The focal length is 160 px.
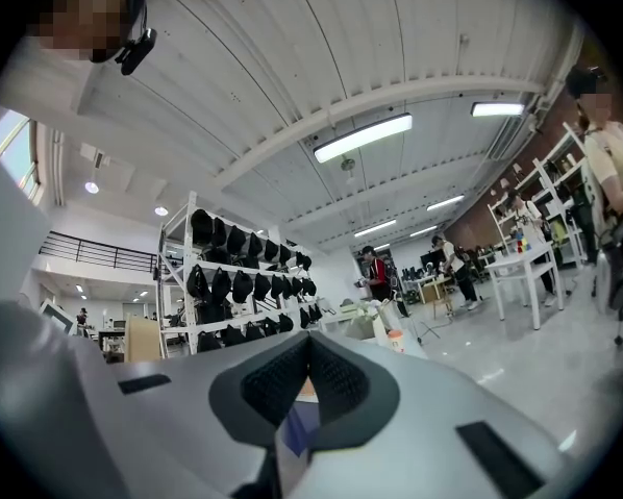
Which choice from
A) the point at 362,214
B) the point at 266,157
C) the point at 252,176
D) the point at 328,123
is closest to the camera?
the point at 328,123

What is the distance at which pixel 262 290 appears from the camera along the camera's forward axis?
132.9 cm

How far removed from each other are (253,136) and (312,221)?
2143mm

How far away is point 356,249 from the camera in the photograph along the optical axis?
17.883ft

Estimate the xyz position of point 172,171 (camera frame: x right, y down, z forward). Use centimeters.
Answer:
(-159.4, -91.6, 135.3)

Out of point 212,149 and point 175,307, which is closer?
point 212,149

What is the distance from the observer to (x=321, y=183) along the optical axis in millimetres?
2637

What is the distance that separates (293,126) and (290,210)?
183.0 centimetres

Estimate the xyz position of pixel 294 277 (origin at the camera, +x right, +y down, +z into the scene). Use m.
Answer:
(-0.227, 0.372, 2.045)

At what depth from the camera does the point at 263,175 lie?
214.6cm

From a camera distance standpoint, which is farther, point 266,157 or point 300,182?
point 300,182

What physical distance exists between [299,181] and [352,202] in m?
1.245

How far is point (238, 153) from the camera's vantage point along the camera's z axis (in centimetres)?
167.9

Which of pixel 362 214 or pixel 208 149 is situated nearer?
pixel 208 149

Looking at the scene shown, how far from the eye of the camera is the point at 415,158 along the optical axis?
2.357 meters

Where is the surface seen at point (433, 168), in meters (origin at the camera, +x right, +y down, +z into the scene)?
(2.509, -1.684, 2.567)

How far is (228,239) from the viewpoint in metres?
1.216

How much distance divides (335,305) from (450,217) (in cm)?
521.0

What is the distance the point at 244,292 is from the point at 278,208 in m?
2.234

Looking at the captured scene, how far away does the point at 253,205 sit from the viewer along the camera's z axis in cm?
262.1

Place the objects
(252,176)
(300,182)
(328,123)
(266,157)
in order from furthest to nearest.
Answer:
(300,182) > (252,176) > (266,157) > (328,123)

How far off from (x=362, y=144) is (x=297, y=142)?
790 mm

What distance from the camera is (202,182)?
171.3cm
